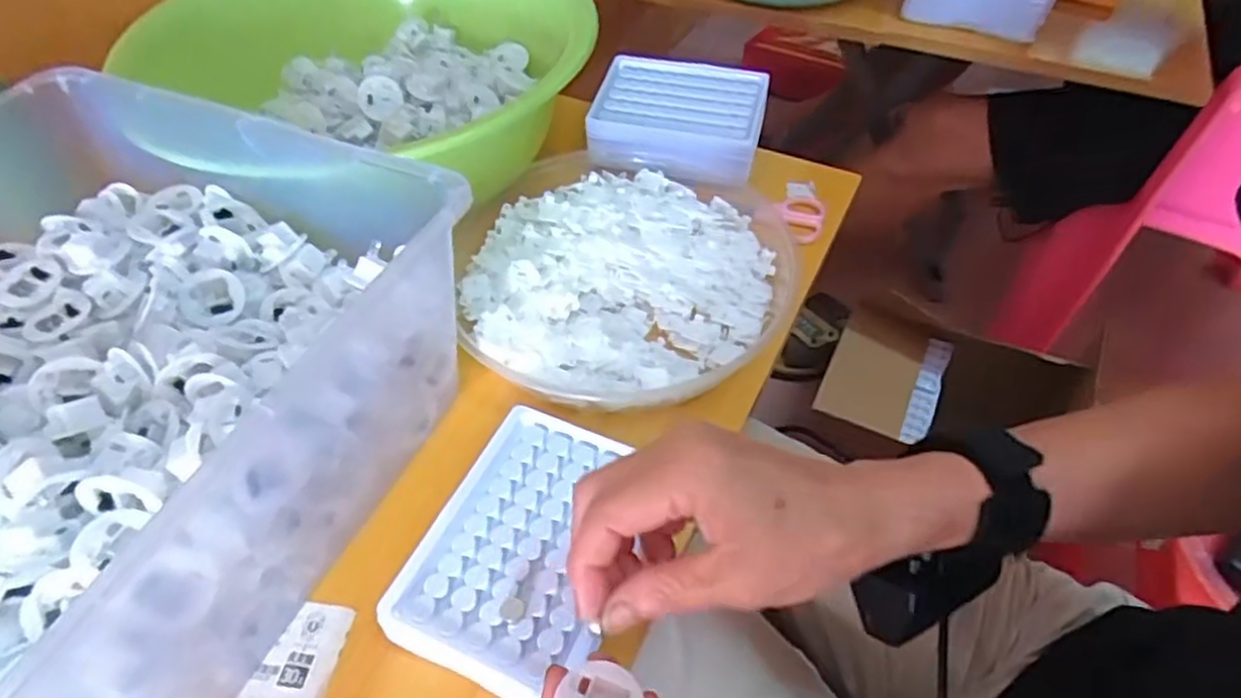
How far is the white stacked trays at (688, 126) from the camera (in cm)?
58.8
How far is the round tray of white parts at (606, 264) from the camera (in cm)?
49.8
